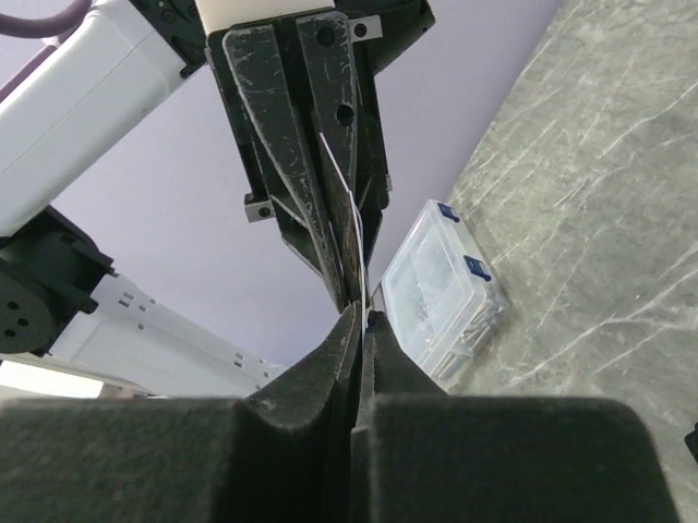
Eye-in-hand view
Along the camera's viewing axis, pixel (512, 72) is 58 centimetres out.
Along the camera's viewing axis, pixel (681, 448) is 24 centimetres out.
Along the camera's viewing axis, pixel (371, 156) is 24 centimetres out.
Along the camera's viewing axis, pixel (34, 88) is 28 centimetres out.
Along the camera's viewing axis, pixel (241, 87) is 20 centimetres out.
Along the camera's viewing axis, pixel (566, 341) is 34 centimetres out.
